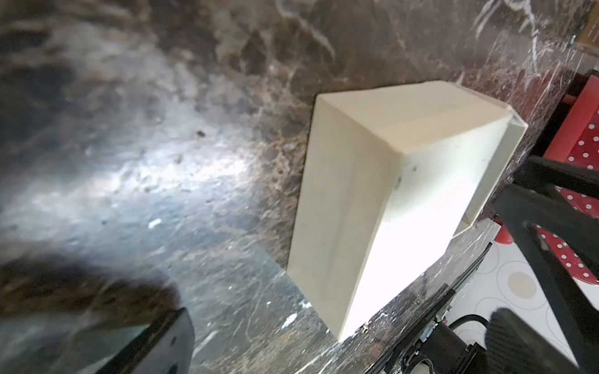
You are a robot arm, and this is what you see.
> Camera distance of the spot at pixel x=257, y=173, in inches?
3.8 inches, roughly.
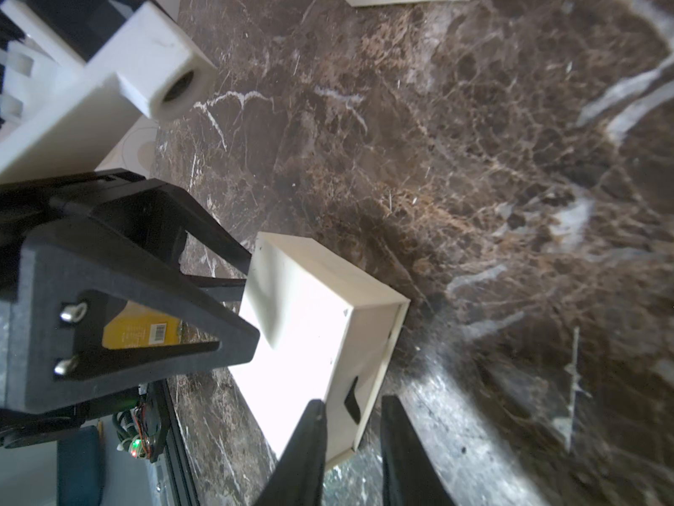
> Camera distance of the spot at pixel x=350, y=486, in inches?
5.7 inches, roughly.
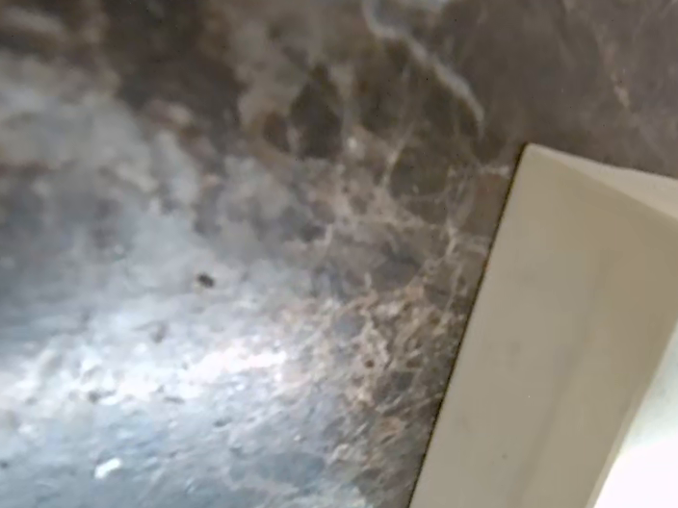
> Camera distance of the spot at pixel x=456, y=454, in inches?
4.5 inches, roughly.
